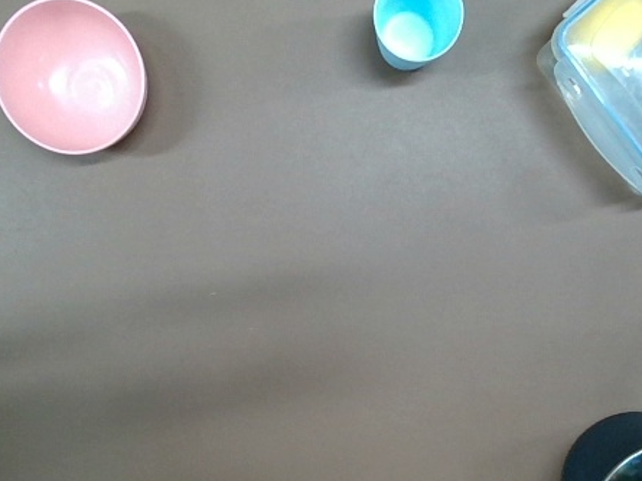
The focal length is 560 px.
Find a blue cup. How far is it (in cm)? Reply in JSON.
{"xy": [417, 3], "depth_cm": 52.9}
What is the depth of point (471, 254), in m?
0.586
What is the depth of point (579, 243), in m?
0.586
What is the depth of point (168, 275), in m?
0.581
